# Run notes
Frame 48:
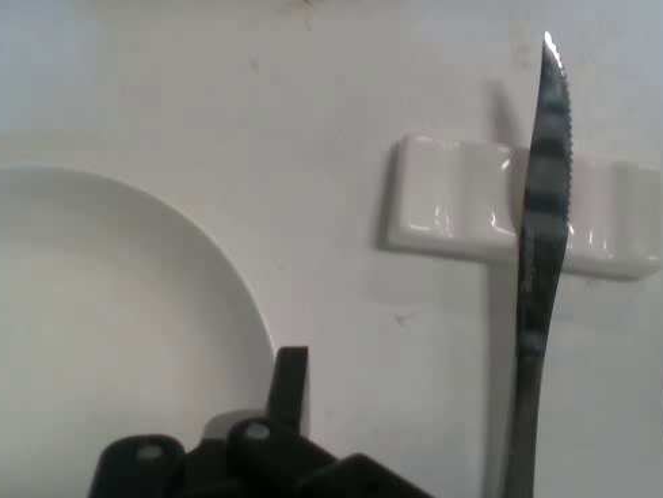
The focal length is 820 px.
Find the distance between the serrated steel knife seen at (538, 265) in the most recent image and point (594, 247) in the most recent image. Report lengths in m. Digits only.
0.021

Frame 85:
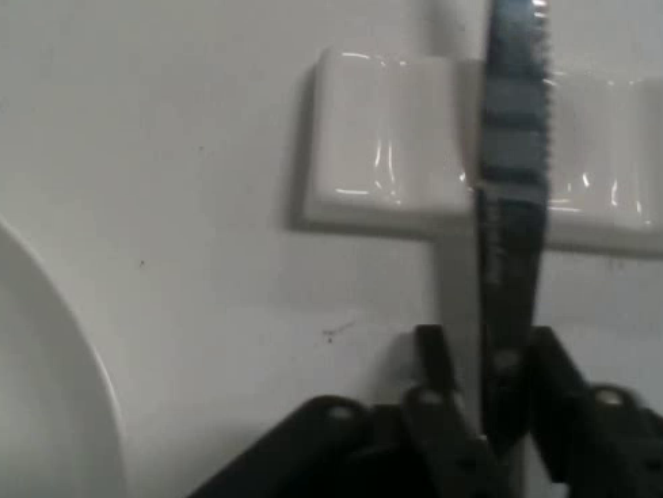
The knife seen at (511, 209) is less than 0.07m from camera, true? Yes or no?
no

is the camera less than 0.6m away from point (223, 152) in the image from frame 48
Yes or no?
yes

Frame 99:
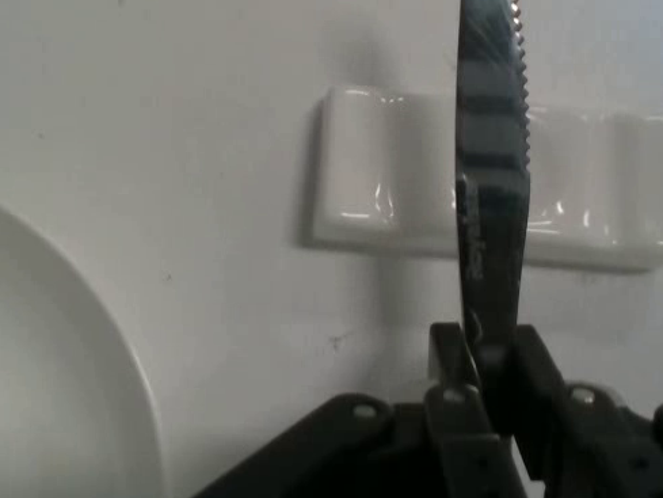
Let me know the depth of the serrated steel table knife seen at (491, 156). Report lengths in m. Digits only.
0.168

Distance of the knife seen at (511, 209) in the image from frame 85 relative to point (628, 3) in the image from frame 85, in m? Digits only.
0.079

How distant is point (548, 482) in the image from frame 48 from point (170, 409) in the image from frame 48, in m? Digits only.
0.137

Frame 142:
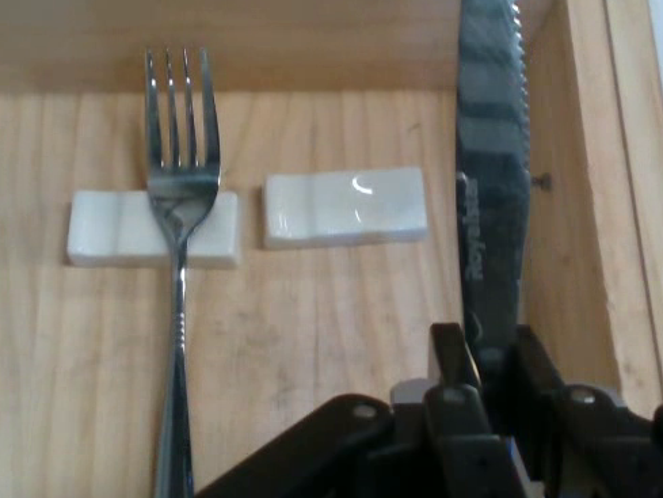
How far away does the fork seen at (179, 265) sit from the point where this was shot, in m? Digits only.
0.367

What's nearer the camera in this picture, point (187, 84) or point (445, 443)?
point (445, 443)

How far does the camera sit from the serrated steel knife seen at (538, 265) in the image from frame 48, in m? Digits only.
0.293

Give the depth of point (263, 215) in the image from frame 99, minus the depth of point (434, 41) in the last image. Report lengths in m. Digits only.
-0.142

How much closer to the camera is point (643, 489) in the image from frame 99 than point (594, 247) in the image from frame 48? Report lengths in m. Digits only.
0.188

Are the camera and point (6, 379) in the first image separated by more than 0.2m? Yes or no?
yes

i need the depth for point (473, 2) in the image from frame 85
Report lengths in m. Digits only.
0.213

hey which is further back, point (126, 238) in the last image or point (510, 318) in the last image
point (126, 238) in the last image

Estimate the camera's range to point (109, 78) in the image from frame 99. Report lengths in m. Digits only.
0.230

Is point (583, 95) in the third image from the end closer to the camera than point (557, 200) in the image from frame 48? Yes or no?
yes

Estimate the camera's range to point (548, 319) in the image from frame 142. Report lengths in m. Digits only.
0.357

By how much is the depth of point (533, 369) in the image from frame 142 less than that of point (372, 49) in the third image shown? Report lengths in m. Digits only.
0.079

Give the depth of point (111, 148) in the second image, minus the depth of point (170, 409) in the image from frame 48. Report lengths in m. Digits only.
-0.086

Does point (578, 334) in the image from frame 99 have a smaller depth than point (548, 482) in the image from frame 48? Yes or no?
yes

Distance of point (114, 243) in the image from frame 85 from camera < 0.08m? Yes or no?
no

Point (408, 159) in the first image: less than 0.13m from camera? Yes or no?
no

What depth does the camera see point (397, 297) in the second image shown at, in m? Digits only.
0.200

